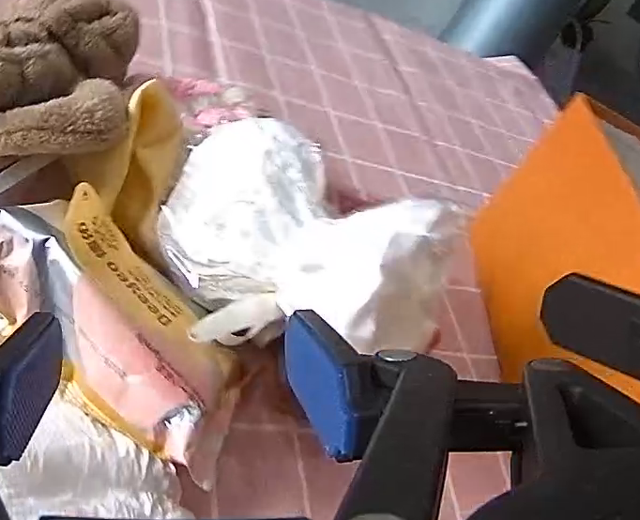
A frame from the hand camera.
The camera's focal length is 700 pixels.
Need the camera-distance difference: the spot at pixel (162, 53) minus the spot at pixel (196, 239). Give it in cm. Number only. 14.7
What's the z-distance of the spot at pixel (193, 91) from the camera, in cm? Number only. 35.1
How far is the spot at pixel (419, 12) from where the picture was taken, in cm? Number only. 171.0
